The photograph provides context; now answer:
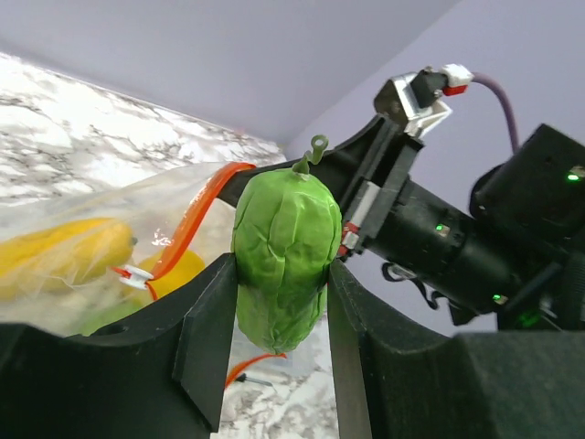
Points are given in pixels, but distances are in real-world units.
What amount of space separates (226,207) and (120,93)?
0.25 m

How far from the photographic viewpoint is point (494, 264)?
0.23 metres

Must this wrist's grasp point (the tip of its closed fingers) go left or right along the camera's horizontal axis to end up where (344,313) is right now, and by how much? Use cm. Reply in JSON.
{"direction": "right", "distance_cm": 1.9}

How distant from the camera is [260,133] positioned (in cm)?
83.7

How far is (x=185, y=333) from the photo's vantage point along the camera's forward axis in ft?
0.25

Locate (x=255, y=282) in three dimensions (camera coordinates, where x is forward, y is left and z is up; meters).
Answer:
(0.138, 0.015, -0.022)

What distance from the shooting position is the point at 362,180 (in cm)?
22.4

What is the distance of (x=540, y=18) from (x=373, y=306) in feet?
2.44

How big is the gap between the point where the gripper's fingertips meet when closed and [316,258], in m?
0.02

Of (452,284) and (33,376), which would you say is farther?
(452,284)

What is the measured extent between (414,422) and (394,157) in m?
0.21

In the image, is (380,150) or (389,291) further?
(389,291)

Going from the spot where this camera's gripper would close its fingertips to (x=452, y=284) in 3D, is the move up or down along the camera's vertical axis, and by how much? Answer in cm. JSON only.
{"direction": "down", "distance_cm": 2.2}

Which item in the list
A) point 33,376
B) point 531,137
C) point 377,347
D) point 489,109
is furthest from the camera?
point 489,109

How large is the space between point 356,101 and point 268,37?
0.28 meters

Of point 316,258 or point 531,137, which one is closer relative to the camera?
point 316,258

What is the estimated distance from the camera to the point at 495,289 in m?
0.23

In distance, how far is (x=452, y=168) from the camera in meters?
0.69

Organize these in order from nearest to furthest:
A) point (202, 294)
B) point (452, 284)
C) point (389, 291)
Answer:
point (202, 294) < point (452, 284) < point (389, 291)

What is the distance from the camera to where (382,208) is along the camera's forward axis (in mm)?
214

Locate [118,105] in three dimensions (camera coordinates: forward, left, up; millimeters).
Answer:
(562, 280, 187)

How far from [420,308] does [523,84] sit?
0.45m

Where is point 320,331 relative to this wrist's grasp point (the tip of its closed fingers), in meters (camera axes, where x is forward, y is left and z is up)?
(0.512, -0.053, -0.180)

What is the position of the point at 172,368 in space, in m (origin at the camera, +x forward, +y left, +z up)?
(0.069, 0.024, -0.028)

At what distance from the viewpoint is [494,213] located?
21.8 centimetres

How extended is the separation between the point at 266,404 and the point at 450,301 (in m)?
0.34

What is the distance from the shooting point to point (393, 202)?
22.2 cm
